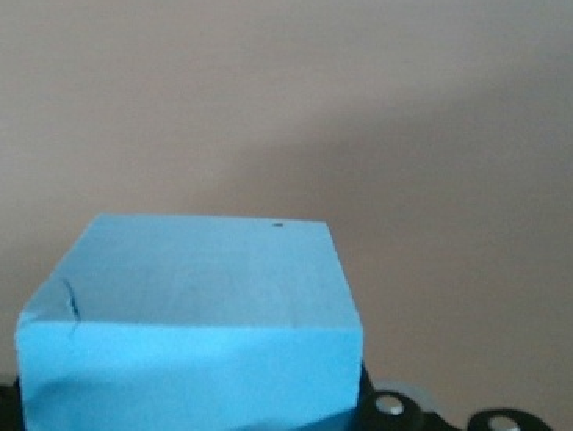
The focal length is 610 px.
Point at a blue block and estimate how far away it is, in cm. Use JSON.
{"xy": [180, 334], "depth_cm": 9.9}
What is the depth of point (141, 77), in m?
0.262
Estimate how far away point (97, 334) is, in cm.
9.9
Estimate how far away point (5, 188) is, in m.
0.261
